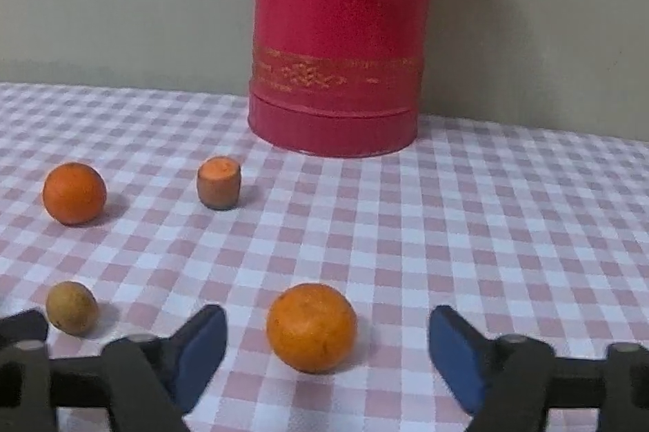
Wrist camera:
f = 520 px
Confirm or deny: the orange at <312, 322> is wider than 2 cm.
A. No
B. Yes
B.
From this vantage point, how far off is the orange at <312, 322>?
A. 4 cm
B. 21 cm
C. 12 cm
D. 7 cm
B.
